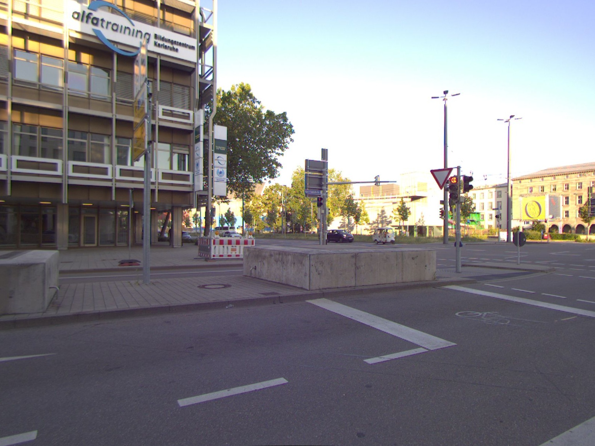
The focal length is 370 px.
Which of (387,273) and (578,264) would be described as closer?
(387,273)

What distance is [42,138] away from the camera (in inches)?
969

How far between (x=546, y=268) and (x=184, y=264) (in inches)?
532

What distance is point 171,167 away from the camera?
953 inches

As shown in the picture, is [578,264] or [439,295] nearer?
[439,295]

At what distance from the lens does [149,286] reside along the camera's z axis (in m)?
7.82

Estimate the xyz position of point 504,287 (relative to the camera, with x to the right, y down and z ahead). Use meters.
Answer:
(4.90, 1.48, 8.68)

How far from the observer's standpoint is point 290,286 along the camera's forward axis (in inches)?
314

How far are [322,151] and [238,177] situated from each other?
20.6m

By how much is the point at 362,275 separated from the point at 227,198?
43923 millimetres

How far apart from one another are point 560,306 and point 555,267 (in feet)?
25.3

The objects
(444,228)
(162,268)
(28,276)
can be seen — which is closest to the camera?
(28,276)

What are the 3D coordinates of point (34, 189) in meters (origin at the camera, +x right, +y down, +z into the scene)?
(-14.99, -1.84, 20.78)

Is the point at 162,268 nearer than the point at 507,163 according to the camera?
Yes

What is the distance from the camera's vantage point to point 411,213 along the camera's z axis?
7746cm

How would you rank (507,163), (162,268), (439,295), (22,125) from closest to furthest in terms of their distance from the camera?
(439,295), (162,268), (22,125), (507,163)

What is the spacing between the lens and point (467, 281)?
9.53 metres

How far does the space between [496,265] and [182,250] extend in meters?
16.7

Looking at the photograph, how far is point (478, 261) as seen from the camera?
48.3 feet

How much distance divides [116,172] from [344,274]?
1901 cm

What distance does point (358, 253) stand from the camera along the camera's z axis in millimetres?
8290

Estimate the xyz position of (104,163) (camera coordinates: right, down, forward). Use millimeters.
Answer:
(-11553, -3427, 21862)

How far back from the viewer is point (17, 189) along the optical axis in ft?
66.7
